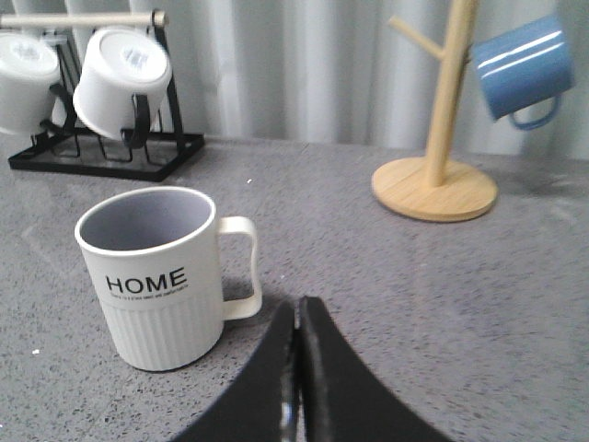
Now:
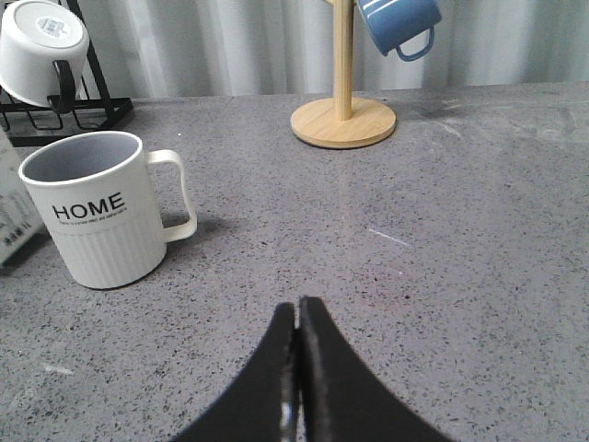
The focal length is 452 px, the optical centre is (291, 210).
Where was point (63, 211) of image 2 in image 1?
[117, 283]
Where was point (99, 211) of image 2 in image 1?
[157, 287]
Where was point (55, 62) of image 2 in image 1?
[134, 96]
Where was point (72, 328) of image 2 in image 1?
[107, 419]
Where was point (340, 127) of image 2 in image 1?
[429, 195]
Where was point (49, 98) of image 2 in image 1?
[122, 131]
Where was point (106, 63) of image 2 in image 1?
[184, 95]
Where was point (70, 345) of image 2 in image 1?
out of view
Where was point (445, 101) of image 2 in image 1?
[554, 176]
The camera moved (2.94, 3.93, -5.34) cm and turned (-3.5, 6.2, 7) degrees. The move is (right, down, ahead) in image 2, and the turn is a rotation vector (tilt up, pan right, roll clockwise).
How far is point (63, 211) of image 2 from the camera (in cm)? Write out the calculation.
Match in image 1: (117, 283)
Lens distortion: small
With the camera's turn undone = (117, 283) rotated by (3.5, -6.2, -7) degrees = (69, 282)
Disparity in y = 282 - 211 = 71 px
Pixels from centre = 282 - 210 = 72 px
Depth = (focal length * move down - pixels from centre * move ahead) / disparity = (452 * 3.93 - 72 * (-5.34)) / 71 = (1776.36 - (-384.48)) / 71 = 2160.84 / 71 = 30.4 cm
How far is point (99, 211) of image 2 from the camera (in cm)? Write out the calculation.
Match in image 1: (157, 287)
Lens distortion: small
With the camera's turn undone = (157, 287) rotated by (3.5, -6.2, -7) degrees = (113, 280)
Disparity in y = 280 - 211 = 69 px
Pixels from centre = 280 - 210 = 70 px
Depth = (focal length * move down - pixels from centre * move ahead) / disparity = (452 * 3.93 - 70 * (-5.34)) / 69 = (1776.36 - (-373.8)) / 69 = 2150.16 / 69 = 31.2 cm
